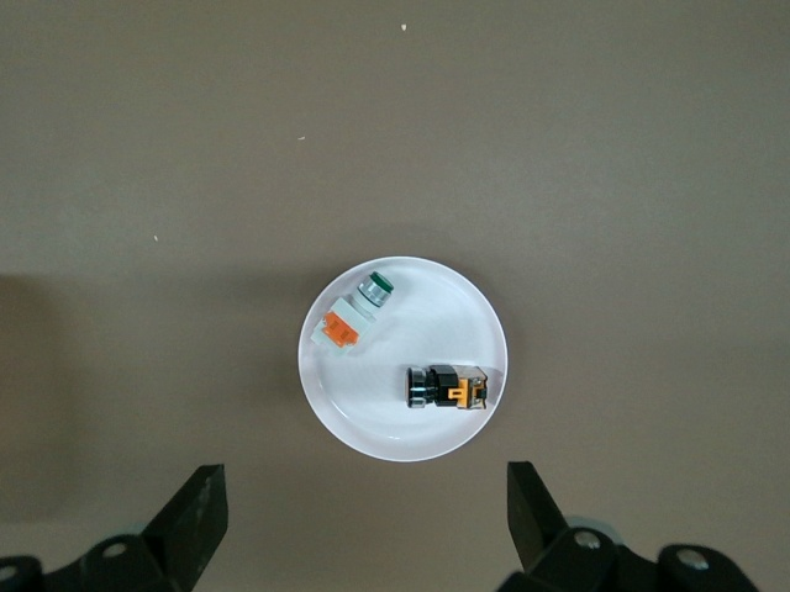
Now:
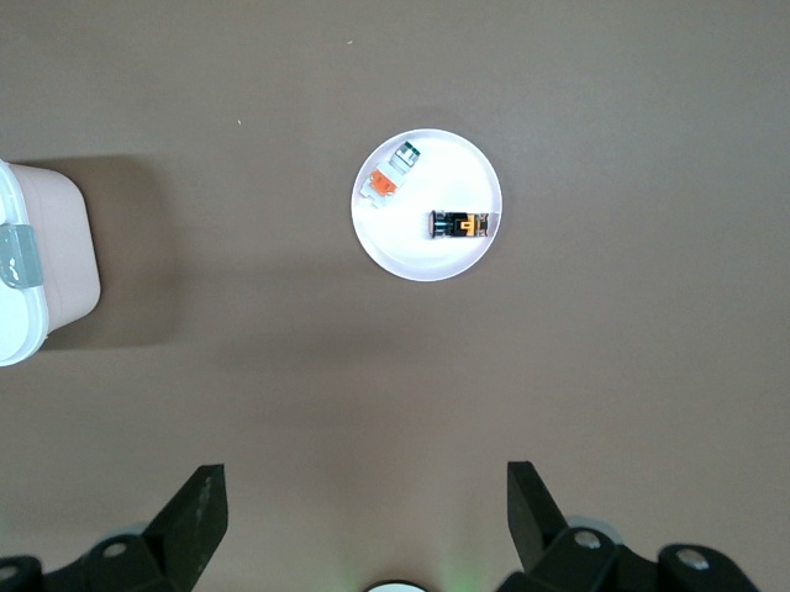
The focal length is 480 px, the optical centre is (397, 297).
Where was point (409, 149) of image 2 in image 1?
[376, 284]
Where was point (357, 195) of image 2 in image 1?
[306, 342]
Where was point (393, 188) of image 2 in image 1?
[353, 336]
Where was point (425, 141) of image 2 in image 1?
[399, 270]
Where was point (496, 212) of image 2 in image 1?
[500, 370]
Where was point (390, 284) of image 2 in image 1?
[353, 460]
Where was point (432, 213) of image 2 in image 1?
[408, 372]
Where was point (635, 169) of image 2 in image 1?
[696, 314]
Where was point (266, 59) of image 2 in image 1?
[190, 159]
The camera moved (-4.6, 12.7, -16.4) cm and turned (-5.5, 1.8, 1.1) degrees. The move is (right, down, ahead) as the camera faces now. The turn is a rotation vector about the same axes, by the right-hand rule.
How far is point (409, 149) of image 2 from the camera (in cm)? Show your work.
Match in image 1: (376, 284)
Lens distortion: small
Without the rotation = (376, 284) rotated by (5.5, -1.8, -1.1) degrees = (360, 238)
Disparity in y = 238 − 149 = 89 px
Pixels from centre = 238 − 297 = -59 px
Depth = (focal length × move down − pixels from centre × move ahead) / disparity = (480 × 12.7 − (-59) × (-16.4)) / 89 = (6096 − 967.6) / 89 = 5128.4 / 89 = 57.6 cm
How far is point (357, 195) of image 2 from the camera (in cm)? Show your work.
Match in image 1: (306, 342)
Lens distortion: small
Without the rotation = (306, 342) rotated by (5.5, -1.8, -1.1) degrees = (291, 298)
Disparity in y = 298 − 195 = 103 px
Pixels from centre = 298 − 297 = 1 px
Depth = (focal length × move down − pixels from centre × move ahead) / disparity = (480 × 12.7 − 1 × (-16.4)) / 103 = (6096 − (-16.4)) / 103 = 6112.4 / 103 = 59.3 cm
